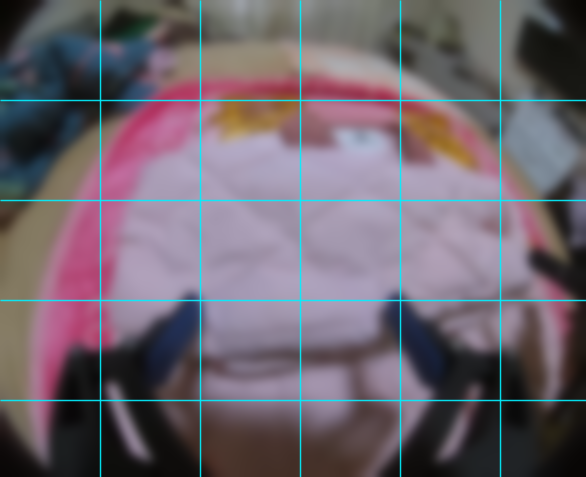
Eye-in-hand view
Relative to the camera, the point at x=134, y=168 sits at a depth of 27.8 centimeters.
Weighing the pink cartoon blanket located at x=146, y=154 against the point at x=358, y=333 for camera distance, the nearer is the point at x=358, y=333.
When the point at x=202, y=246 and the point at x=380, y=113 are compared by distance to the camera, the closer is the point at x=202, y=246.
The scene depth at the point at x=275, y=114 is 37.9 centimeters.
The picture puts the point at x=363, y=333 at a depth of 10.9 centimeters.
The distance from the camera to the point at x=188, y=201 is 15.2 centimeters.
